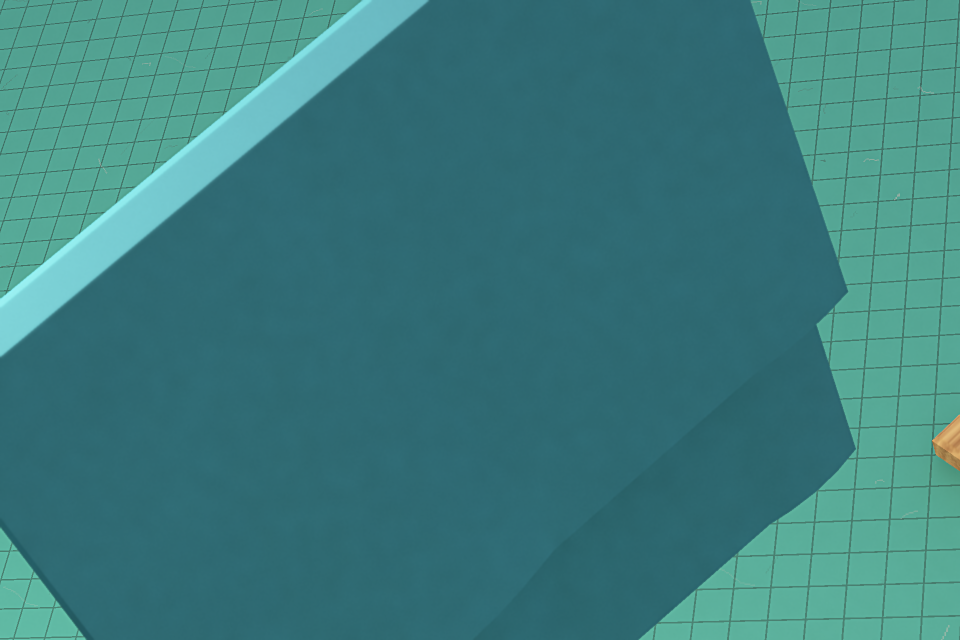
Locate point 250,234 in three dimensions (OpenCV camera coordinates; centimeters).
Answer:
(-4.2, -1.6, 48.8)

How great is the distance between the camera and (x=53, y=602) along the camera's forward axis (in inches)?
36.64

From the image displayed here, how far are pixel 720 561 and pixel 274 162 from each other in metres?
0.231

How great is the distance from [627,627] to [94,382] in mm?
220

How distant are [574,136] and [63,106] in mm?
598

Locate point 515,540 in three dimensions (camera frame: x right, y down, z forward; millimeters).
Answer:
(8, 48, 580)

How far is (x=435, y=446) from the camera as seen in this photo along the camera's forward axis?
0.548 m

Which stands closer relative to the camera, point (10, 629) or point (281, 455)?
point (281, 455)

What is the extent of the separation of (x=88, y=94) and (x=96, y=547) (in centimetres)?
61.4

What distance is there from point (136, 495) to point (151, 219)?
5.9cm

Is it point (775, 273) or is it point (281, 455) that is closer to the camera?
point (281, 455)

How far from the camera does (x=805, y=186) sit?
58.5cm

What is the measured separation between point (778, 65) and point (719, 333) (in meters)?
0.414

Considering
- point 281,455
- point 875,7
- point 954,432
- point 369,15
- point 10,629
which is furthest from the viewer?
point 875,7

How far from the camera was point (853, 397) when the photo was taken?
0.883 metres

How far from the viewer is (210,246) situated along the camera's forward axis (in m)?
0.484

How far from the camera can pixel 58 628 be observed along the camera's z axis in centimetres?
92.3

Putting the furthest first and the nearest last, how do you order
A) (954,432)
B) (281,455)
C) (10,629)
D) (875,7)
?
(875,7) → (10,629) → (954,432) → (281,455)

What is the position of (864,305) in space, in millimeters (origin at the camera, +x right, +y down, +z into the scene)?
(132, -5, 906)

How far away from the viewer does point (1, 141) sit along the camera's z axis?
1.092 m

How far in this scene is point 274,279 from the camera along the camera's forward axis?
0.497m

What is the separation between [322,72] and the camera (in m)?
0.484

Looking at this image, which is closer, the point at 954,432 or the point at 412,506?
the point at 412,506
